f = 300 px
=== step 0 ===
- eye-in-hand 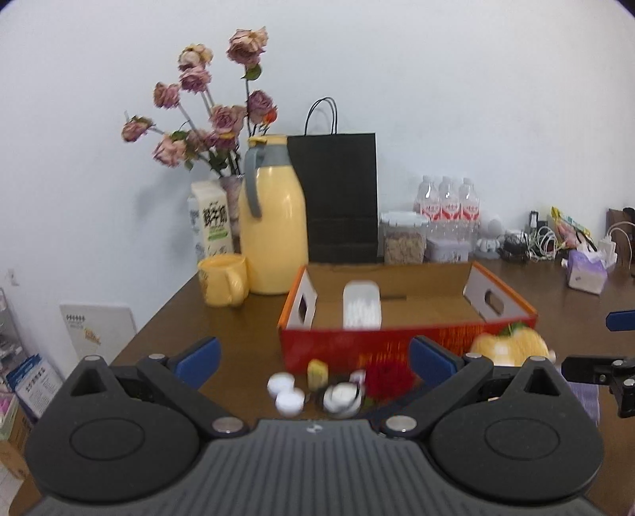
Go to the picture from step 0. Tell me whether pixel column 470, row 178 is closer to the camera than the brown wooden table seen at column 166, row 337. no
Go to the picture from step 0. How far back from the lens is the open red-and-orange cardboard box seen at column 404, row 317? 47.5 centimetres
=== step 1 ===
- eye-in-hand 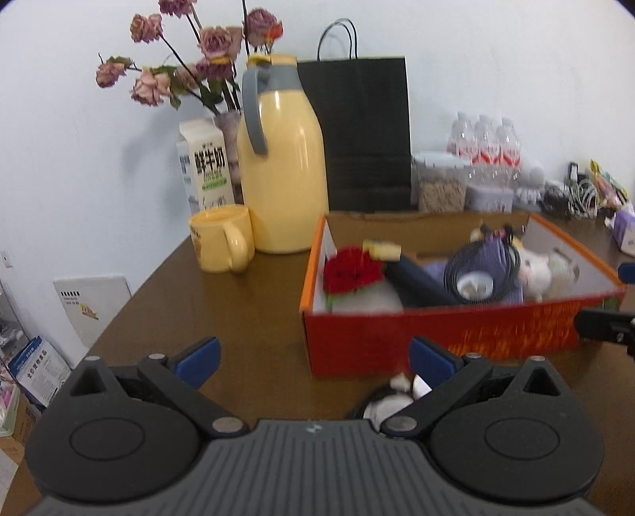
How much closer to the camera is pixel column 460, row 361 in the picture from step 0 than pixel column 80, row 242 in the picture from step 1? 65.4 centimetres
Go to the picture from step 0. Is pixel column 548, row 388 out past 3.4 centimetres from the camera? yes
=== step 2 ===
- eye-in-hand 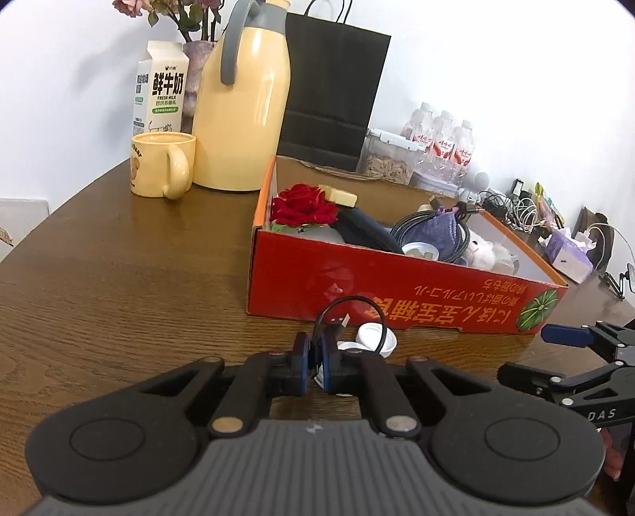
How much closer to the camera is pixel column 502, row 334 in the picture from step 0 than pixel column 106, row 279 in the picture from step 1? 49.9 centimetres
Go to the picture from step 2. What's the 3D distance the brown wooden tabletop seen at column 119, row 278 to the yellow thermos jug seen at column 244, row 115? 27.2 centimetres
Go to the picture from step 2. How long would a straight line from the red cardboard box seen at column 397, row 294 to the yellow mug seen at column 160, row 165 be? 32.0 centimetres
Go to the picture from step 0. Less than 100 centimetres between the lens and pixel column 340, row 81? yes
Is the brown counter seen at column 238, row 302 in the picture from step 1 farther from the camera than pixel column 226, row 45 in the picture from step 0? no
